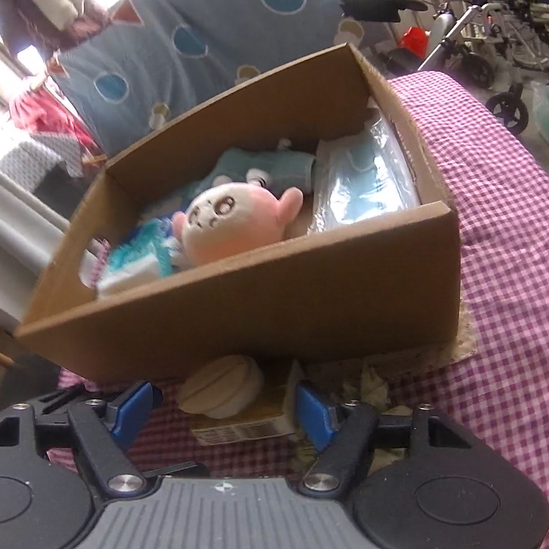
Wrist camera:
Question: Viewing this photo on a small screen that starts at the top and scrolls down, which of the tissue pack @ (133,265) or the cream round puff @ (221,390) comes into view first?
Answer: the tissue pack

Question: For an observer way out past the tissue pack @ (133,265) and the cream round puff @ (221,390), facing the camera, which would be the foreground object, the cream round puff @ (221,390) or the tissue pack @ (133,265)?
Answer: the tissue pack

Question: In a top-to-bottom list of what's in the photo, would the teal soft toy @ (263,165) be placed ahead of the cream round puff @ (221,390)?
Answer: yes

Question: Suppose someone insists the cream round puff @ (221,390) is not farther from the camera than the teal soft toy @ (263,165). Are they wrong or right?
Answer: right

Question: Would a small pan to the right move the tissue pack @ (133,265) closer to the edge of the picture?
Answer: yes

